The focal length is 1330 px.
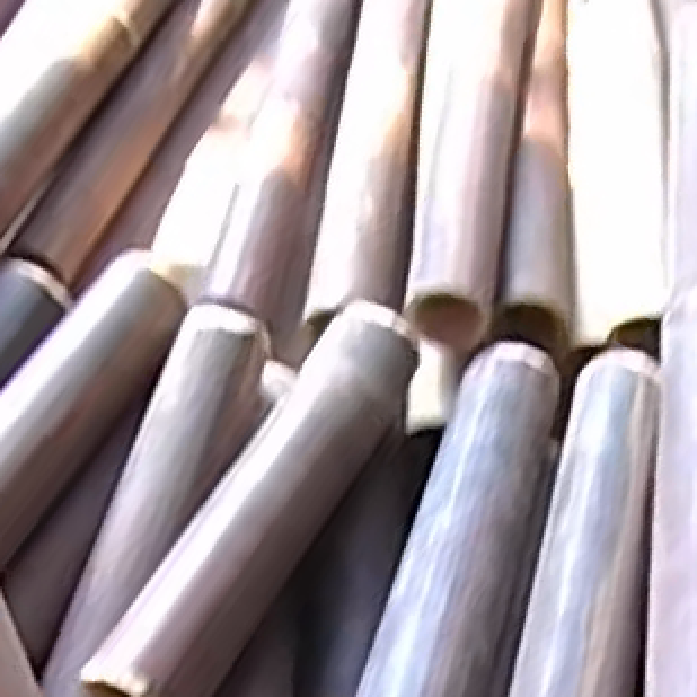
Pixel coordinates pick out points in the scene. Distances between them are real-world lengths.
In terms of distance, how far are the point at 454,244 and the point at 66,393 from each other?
24.9cm

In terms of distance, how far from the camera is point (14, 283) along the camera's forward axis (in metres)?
0.808

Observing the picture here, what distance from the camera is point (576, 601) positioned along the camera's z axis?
663 mm

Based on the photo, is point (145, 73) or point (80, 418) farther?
point (145, 73)

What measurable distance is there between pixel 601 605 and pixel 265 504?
175mm

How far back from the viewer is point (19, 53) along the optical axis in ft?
3.208

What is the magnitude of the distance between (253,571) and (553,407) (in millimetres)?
216

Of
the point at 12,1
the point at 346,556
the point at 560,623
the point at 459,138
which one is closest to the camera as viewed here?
the point at 560,623

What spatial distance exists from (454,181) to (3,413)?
323 mm

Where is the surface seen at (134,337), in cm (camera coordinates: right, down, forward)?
(-12.2, -0.7, 76.2)

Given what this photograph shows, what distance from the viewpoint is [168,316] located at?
0.778m

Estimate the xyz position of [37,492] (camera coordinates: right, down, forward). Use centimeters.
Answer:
(-16.5, 7.6, 71.8)

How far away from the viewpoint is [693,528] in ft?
2.092

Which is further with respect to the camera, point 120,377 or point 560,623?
point 120,377

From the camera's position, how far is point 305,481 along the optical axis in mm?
702

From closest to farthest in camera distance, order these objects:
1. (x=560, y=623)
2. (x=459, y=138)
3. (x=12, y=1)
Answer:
(x=560, y=623)
(x=459, y=138)
(x=12, y=1)

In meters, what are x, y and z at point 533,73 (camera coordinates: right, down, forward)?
(0.142, -0.211, 1.007)

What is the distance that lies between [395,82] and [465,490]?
0.429 metres

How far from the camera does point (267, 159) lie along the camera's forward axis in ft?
3.159

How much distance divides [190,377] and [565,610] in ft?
0.799

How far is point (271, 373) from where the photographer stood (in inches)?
31.25

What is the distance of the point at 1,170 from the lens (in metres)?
0.847

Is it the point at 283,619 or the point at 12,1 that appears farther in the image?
the point at 12,1
